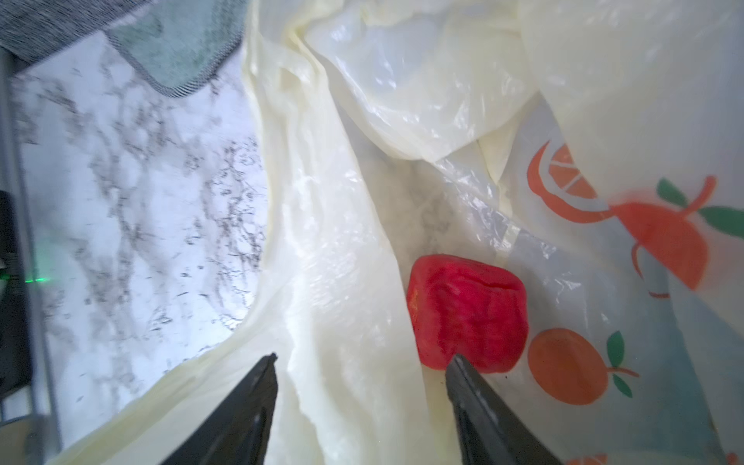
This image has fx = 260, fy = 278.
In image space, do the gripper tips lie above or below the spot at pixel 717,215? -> below
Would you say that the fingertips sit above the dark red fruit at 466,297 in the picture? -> no
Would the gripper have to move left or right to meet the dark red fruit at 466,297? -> right
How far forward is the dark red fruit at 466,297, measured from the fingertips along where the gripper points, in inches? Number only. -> 2.2
